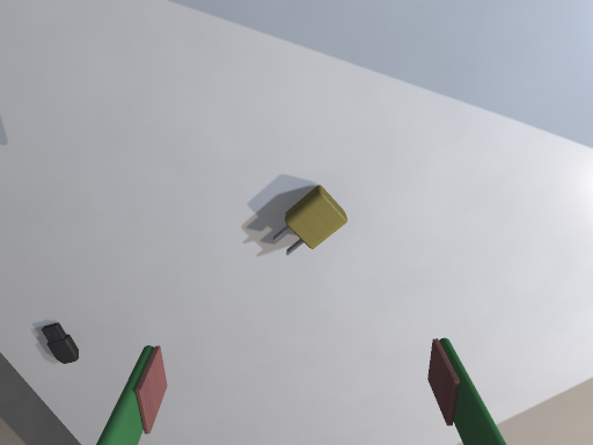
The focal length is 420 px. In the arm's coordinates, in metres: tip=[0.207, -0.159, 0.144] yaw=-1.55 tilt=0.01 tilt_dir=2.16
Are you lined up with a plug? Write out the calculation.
Plug: at (313, 219)
Spot straight below the gripper: (295, 228)
Error right in the picture ≈ 0.011 m
Error up in the picture ≈ 0.006 m
Picture right, in the arm's axes = (cos(yaw), sin(yaw)) = (cos(-1.55), sin(-1.55)) = (0.021, -1.000)
Picture up, in the arm's axes = (-sin(yaw), cos(yaw)) = (1.000, 0.021)
Move = error right · picture right + error up · picture up = 0.011 · (0.021, -1.000) + 0.006 · (1.000, 0.021) = (0.006, -0.011) m
New position = tip + move = (0.207, -0.159) + (0.006, -0.011) = (0.213, -0.170) m
Length of the move = √(0.006² + (-0.011)²) = 0.013 m
Lined up (within 0.02 m)? 0.013 < 0.02, so yes
